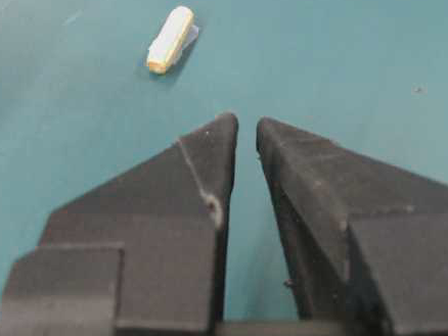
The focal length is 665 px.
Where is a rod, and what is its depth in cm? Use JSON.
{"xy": [171, 38], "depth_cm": 24.6}
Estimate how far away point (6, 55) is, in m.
0.236
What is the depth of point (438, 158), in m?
0.245
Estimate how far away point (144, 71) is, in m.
0.243
